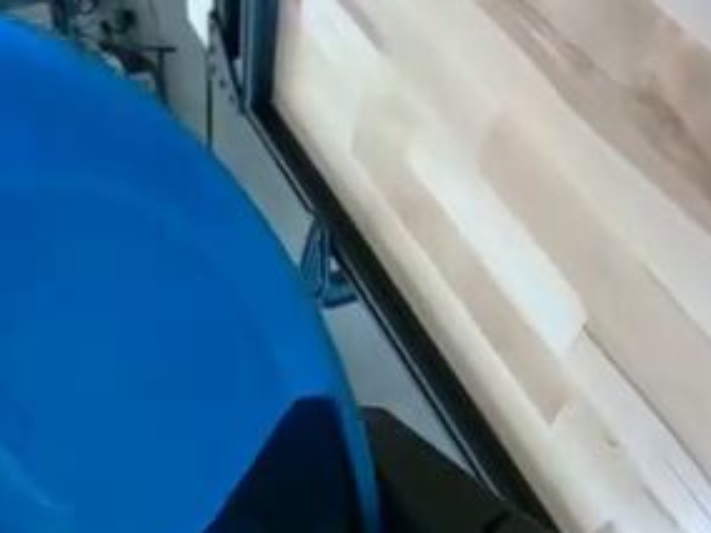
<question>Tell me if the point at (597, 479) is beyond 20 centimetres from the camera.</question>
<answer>yes</answer>
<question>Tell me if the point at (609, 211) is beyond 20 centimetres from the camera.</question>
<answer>yes</answer>
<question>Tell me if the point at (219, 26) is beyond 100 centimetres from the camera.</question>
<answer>no</answer>
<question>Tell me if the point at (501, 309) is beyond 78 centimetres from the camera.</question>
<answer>no</answer>
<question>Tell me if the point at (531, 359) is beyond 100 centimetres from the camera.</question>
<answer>no</answer>
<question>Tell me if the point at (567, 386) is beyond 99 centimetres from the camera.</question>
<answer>no</answer>
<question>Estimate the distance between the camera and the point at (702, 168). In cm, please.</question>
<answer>About 30.1 centimetres.</answer>
